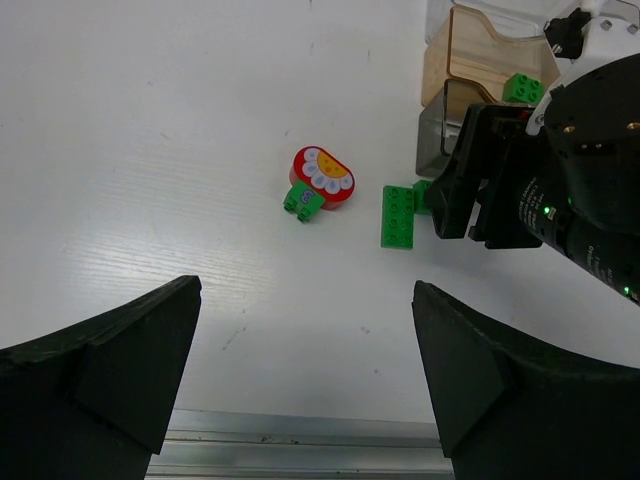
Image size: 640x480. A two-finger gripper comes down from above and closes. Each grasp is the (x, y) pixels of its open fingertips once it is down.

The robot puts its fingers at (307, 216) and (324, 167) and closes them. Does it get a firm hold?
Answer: No

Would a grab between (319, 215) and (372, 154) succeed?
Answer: No

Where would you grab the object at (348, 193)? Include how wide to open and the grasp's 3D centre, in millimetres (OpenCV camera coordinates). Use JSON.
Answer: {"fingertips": [[277, 168], [349, 214]], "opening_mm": 84, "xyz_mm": [-6, -51, 386]}

